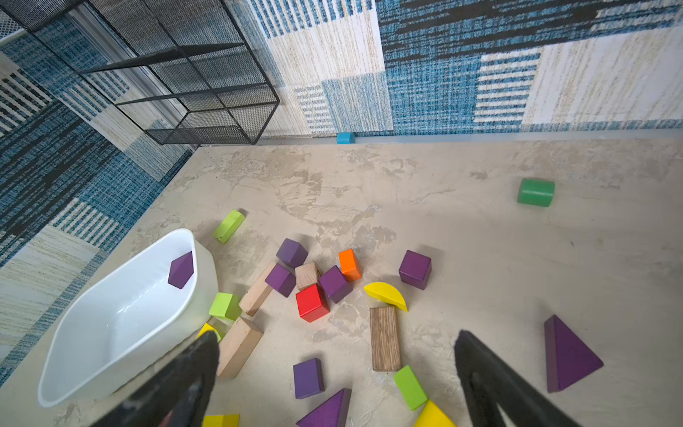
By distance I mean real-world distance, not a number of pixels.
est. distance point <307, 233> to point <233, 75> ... 37.8 cm
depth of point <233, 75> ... 52.5 cm
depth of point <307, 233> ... 40.2 cm
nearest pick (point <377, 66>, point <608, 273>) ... point <608, 273>
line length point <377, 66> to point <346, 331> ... 38.7 cm
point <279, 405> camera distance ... 27.7 cm
